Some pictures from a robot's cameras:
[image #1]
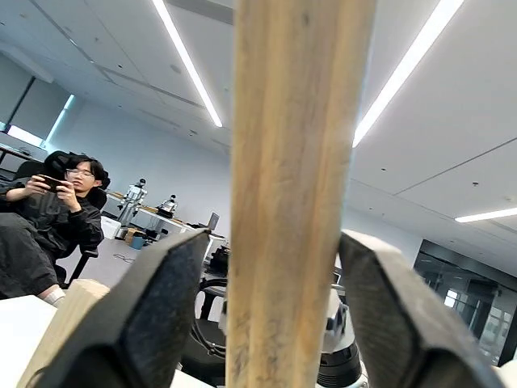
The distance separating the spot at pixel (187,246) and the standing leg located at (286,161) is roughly 41 millimeters.
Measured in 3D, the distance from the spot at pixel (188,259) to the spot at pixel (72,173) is 1581 millimeters.
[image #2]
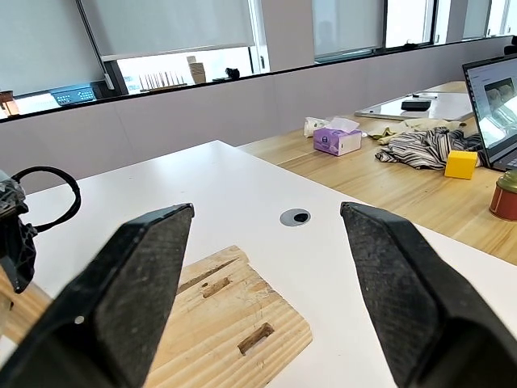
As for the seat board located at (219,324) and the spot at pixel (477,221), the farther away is the spot at pixel (477,221).
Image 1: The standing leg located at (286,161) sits 76 millimeters from the camera.
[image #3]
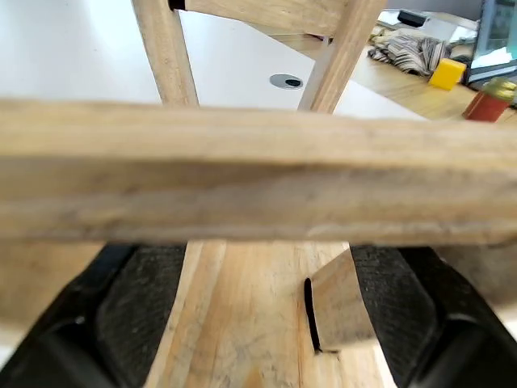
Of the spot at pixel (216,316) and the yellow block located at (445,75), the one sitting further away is the yellow block located at (445,75).
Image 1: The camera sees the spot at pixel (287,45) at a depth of 64 millimeters.
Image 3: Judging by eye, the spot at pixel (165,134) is 44 millimeters from the camera.
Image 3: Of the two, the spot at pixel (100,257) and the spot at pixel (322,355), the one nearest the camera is the spot at pixel (100,257).
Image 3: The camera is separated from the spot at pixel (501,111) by 404 millimeters.
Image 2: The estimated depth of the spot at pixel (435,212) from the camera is 433 millimeters.
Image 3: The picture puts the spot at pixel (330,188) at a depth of 50 millimeters.
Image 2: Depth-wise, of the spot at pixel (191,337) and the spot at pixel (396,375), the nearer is the spot at pixel (396,375).
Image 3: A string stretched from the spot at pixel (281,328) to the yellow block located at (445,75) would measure 632 millimeters.
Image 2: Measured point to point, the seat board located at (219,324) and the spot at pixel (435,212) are 406 millimeters apart.
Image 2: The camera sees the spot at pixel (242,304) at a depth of 278 millimeters.
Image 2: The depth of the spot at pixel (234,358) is 224 millimeters.
